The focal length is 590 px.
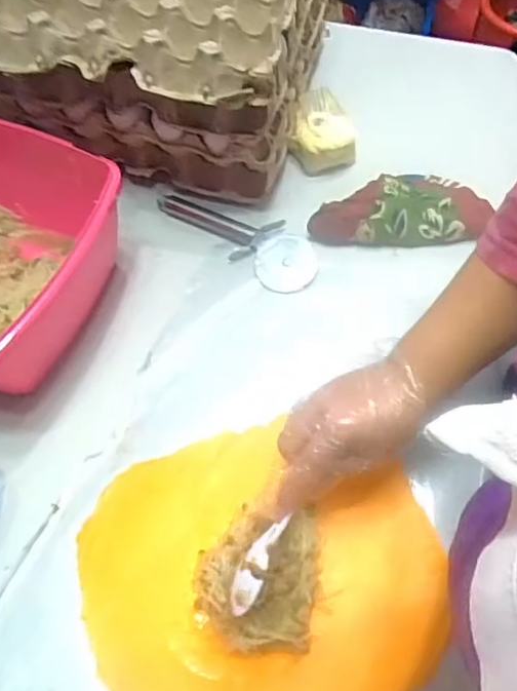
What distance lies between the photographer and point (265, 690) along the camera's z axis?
1.401 feet

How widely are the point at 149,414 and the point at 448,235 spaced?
0.337 metres

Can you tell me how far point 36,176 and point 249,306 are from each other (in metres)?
0.226

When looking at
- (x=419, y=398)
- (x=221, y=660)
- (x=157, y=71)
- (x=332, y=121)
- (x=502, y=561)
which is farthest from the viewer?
(x=332, y=121)

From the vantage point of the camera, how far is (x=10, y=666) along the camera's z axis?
1.462 ft

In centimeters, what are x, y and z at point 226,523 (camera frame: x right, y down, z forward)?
(-2.4, 14.0, 48.5)

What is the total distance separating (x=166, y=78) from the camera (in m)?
0.488

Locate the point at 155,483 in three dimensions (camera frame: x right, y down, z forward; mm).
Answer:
(-81, 111, 501)

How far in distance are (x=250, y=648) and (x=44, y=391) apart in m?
0.277

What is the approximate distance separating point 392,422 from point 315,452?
56 mm

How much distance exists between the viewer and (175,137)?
56.8 centimetres

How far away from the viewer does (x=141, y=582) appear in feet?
1.539

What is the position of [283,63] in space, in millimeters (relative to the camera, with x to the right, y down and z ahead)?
(24, -265, 546)

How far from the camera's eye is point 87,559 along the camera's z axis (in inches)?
18.87

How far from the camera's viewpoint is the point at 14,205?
0.610 m

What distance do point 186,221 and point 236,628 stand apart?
0.386 metres

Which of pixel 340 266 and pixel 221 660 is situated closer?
pixel 221 660

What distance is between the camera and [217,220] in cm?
61.7

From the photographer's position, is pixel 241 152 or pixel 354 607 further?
pixel 241 152

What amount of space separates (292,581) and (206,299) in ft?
0.911

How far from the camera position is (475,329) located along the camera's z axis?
1.279ft

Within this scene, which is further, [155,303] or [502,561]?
[155,303]

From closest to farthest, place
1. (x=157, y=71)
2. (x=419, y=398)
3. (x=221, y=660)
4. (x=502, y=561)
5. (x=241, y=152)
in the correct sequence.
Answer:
(x=502, y=561) < (x=419, y=398) < (x=221, y=660) < (x=157, y=71) < (x=241, y=152)
